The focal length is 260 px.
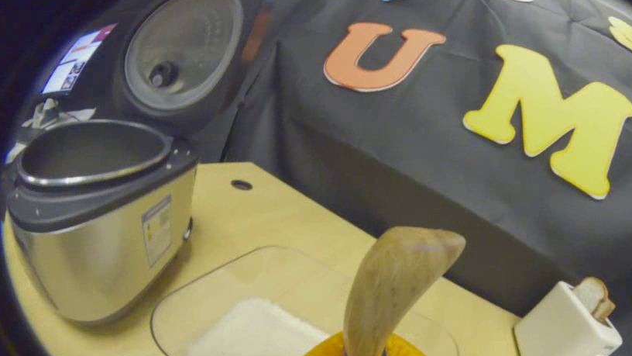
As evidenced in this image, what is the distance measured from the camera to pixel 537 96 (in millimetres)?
371

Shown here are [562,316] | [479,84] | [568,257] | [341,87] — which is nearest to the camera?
[562,316]

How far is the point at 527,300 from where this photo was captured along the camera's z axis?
0.351m

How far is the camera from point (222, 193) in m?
0.575

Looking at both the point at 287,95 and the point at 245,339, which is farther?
the point at 287,95

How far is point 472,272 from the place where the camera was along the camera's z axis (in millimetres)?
440

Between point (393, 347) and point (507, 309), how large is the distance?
1.788 feet

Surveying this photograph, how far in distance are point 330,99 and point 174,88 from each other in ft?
1.676

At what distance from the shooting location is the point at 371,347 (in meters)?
0.077

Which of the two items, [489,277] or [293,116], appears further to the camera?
[293,116]

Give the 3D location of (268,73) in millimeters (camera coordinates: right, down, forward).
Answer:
(-187, -445, 860)

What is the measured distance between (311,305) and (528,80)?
66.3 cm

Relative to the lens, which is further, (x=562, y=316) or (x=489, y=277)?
(x=489, y=277)

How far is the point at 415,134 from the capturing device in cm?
54.4

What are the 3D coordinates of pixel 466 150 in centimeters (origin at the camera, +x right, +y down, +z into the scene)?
(30.6, -8.1, 46.8)

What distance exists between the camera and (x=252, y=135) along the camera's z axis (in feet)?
2.981

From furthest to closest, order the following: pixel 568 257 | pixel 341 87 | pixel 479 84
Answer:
1. pixel 341 87
2. pixel 479 84
3. pixel 568 257

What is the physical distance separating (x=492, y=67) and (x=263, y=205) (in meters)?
0.655

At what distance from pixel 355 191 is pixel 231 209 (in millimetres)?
302

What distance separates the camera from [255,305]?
262mm

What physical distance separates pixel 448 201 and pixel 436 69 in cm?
37.9

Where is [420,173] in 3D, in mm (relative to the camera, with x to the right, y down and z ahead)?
(223, -19, 523)

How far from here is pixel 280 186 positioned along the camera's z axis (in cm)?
74.6
